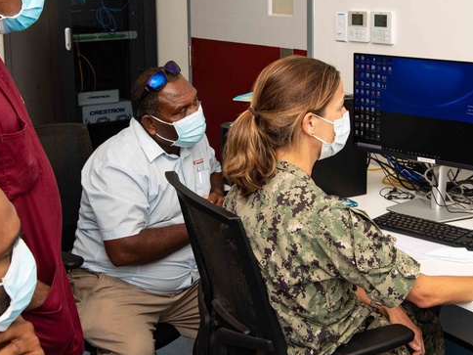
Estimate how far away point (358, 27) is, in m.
2.98
